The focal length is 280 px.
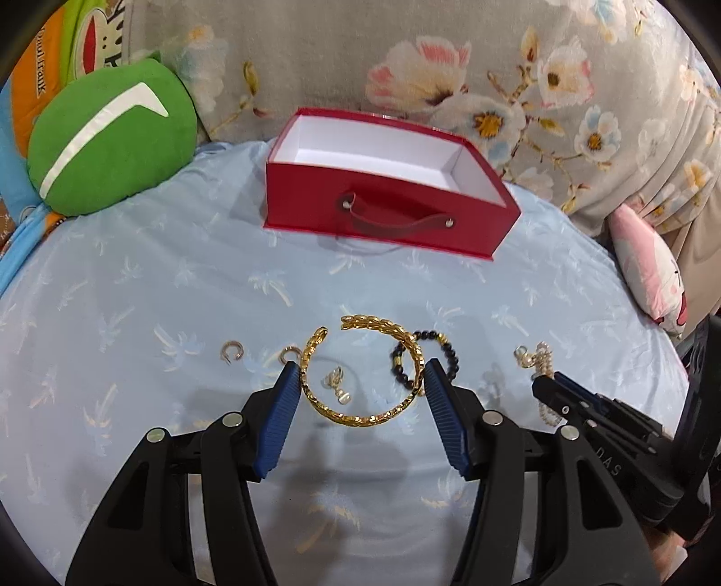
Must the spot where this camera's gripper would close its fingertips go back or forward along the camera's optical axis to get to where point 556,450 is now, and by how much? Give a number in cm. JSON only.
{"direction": "back", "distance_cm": 7.7}

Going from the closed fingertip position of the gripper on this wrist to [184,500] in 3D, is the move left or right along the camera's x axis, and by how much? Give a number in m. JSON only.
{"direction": "left", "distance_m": 0.050}

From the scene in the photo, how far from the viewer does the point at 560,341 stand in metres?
0.289

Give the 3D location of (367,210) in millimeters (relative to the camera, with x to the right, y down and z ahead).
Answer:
(9, -97, 318)

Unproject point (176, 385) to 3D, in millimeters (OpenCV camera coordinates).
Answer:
(-138, 70, 167)

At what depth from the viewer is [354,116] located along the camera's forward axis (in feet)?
1.415

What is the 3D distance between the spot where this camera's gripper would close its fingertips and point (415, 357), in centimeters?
2.9

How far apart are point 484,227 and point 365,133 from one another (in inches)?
11.39

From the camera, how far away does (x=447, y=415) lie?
83 mm

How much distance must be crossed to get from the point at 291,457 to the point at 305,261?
20.3 cm

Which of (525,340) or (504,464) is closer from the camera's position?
(504,464)

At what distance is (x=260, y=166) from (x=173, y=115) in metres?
0.217

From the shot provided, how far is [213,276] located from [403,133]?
1.382ft

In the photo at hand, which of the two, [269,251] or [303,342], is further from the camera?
[269,251]

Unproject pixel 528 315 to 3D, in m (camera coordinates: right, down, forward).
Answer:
(0.218, 0.030, 0.311)

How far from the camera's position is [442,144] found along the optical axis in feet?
1.551

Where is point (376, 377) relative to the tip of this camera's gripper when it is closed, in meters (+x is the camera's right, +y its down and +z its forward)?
(0.014, 0.033, 0.083)

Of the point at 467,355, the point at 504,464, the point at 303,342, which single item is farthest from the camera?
the point at 467,355

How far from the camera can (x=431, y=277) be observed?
0.323 metres

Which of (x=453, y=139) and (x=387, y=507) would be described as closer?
(x=387, y=507)

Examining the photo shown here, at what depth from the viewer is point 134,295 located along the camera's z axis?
209 mm

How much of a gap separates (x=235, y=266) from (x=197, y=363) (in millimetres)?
117

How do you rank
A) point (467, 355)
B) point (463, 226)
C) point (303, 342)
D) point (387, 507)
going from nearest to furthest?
point (387, 507)
point (303, 342)
point (467, 355)
point (463, 226)

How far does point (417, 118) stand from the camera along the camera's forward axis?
0.469 m

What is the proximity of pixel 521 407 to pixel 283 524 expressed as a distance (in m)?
0.220

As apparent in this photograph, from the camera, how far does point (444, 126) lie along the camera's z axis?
48.3cm

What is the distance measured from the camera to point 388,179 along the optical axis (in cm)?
28.4
